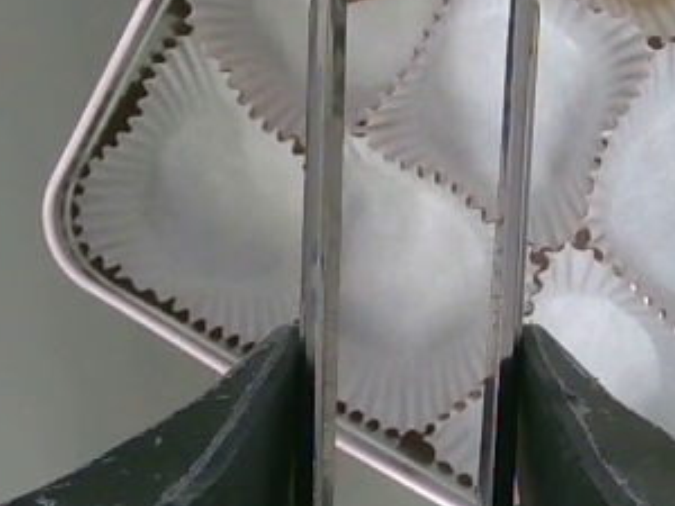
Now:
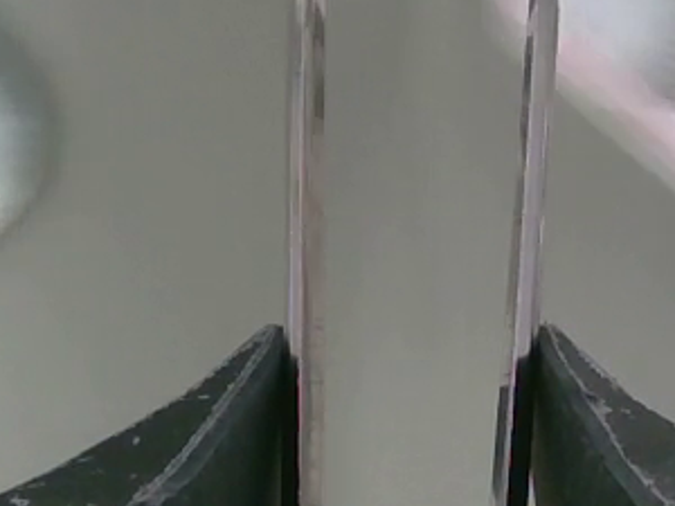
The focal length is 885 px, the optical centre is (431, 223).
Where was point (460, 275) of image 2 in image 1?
hidden
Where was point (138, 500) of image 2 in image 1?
on the gripper
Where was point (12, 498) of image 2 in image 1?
on the gripper
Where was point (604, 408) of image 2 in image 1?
on the gripper
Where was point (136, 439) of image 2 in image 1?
on the gripper
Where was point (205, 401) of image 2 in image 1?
on the gripper
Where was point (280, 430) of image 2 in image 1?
on the gripper
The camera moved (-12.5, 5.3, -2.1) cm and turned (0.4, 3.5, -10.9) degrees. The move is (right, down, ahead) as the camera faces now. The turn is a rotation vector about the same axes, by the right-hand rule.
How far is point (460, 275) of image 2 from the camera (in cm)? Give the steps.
Same point in image 1: hidden, so can't triangulate
Depth by eye ≈ 28.6 cm
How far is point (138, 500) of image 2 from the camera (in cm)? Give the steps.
Same point in image 1: it moves with the camera, so can't triangulate
Depth by eye ≈ 7.6 cm
